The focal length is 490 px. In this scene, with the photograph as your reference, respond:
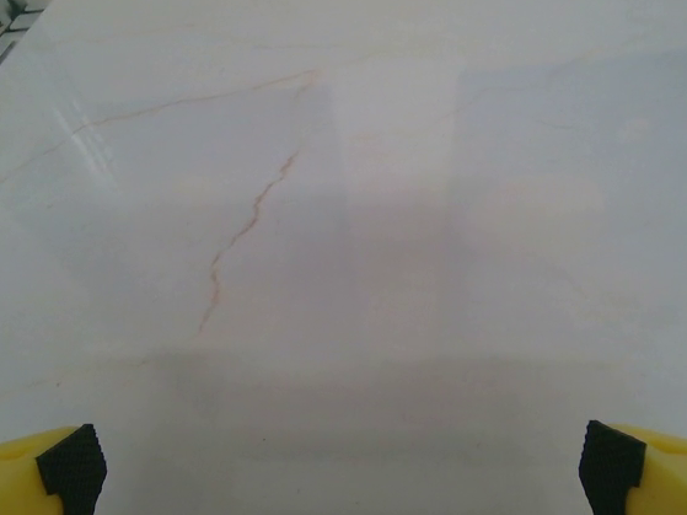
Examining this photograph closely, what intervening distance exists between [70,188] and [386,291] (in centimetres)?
16.3

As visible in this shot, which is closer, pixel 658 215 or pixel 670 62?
pixel 658 215

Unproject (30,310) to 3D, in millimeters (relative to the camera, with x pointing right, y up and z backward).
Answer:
(-124, -21, -185)

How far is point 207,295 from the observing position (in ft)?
0.59

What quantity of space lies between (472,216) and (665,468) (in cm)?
12.7

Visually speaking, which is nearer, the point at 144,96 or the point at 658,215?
the point at 658,215

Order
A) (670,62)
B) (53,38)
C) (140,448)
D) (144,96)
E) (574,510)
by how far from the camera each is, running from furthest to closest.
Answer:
1. (53,38)
2. (144,96)
3. (670,62)
4. (140,448)
5. (574,510)

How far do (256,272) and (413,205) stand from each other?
0.224 ft

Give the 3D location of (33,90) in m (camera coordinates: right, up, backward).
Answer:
(-0.189, 0.102, -0.289)

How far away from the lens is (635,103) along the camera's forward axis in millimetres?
220

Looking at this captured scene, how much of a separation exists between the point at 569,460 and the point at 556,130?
142 millimetres

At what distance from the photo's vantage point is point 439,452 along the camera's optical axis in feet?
0.45

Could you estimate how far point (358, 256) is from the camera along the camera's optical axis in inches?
7.26

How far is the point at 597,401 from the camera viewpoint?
142mm

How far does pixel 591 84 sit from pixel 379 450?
7.78 inches

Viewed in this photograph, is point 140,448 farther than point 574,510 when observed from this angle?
Yes

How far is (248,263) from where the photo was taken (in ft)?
0.62

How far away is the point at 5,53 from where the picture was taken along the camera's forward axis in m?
0.32

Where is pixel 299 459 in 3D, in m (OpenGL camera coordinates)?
(-0.013, -0.060, -0.141)

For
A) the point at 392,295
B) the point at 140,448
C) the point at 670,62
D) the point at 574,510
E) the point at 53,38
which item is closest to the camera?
the point at 574,510

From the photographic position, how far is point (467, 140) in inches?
8.54

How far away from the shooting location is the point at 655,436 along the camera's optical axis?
0.277 ft

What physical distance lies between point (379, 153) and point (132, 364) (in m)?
0.13
